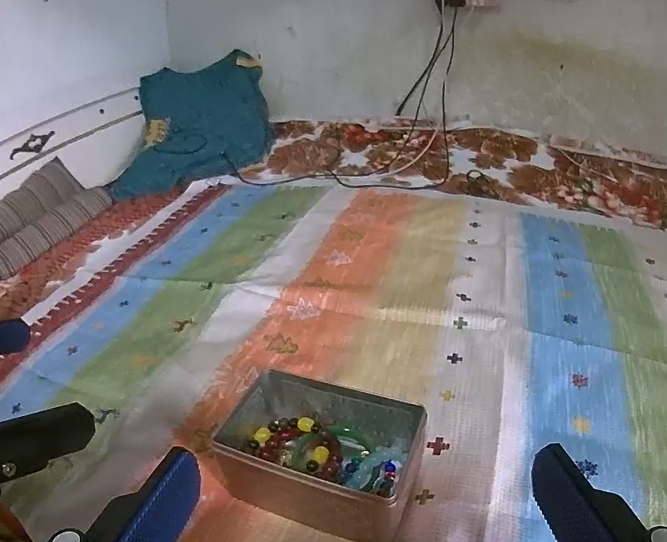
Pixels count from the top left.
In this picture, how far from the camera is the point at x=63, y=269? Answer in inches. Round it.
approximately 27 inches
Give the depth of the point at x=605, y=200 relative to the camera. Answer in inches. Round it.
approximately 31 inches
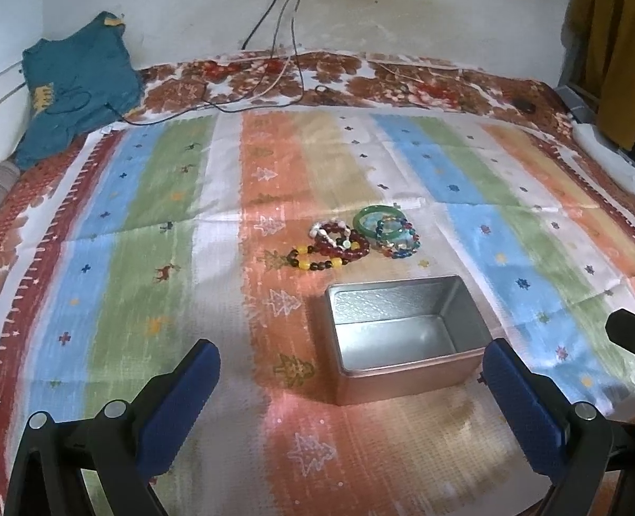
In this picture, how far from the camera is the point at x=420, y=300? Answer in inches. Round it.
approximately 13 inches
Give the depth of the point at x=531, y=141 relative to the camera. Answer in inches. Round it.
approximately 31 inches
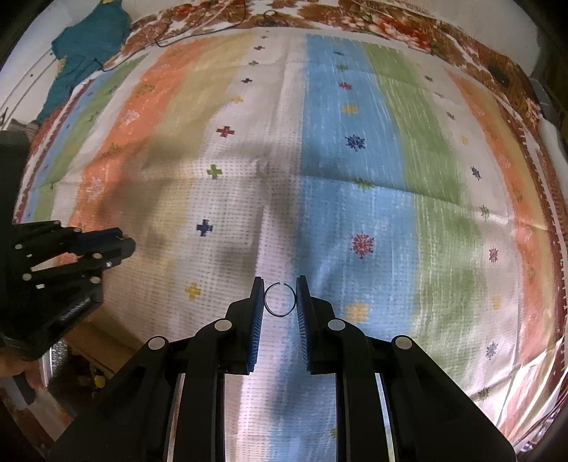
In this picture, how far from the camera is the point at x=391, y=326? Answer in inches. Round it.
approximately 6 inches
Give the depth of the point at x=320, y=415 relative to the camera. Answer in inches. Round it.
approximately 5 inches
